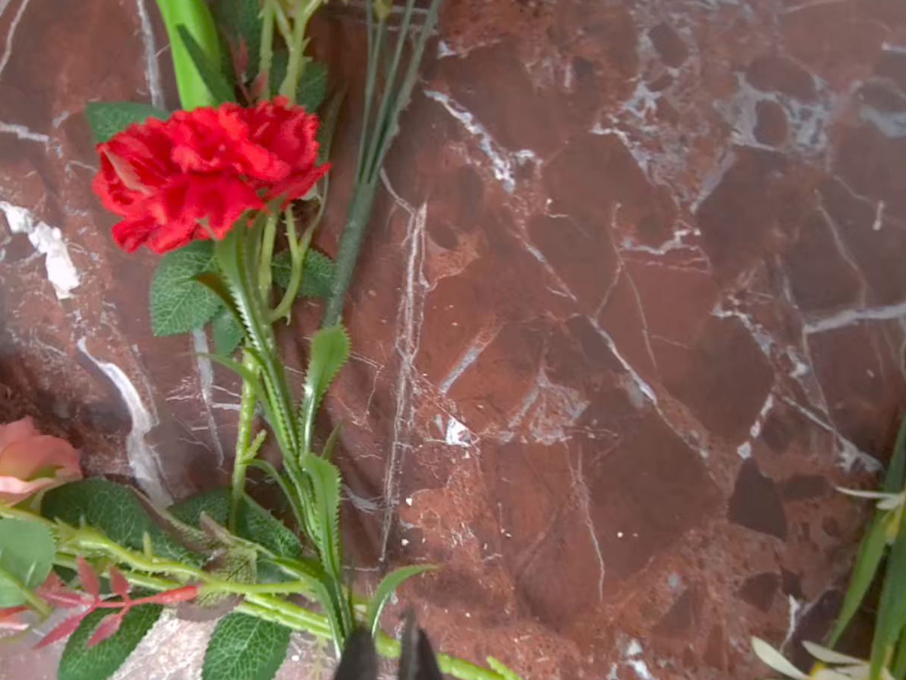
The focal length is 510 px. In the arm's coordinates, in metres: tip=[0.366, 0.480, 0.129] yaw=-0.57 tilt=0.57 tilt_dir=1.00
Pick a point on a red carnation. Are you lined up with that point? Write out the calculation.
Red carnation: pixel (201, 166)
Where the gripper would land: (386, 523)
Offset right in the picture ≈ -0.049 m
Offset up in the picture ≈ 0.102 m
Picture right, in the arm's axes = (cos(yaw), sin(yaw)) = (cos(-0.57), sin(-0.57)) = (0.842, -0.540)
Picture up, in the arm's axes = (-sin(yaw), cos(yaw)) = (0.540, 0.842)
Move = offset right × picture right + offset up × picture up = -0.049 × (0.842, -0.540) + 0.102 × (0.540, 0.842) = (0.014, 0.112) m
Target = tip + move = (0.366, 0.480) + (0.014, 0.112) = (0.380, 0.592) m
Length of the move = √(0.014² + 0.112²) = 0.113 m
Lined up (within 0.02 m)? 0.113 ≥ 0.02, so no
